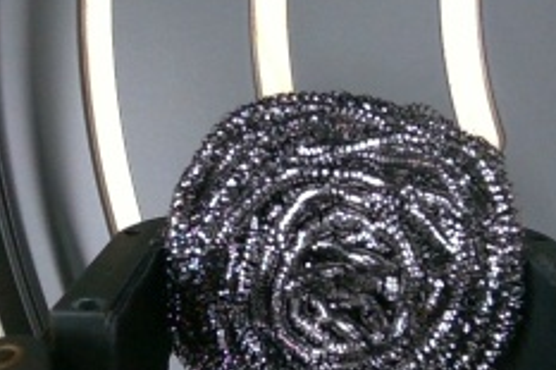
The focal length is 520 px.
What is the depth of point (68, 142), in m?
0.12
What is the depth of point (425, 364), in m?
0.06
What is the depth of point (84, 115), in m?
0.12
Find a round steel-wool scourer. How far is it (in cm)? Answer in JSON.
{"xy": [344, 244], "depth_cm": 6.3}
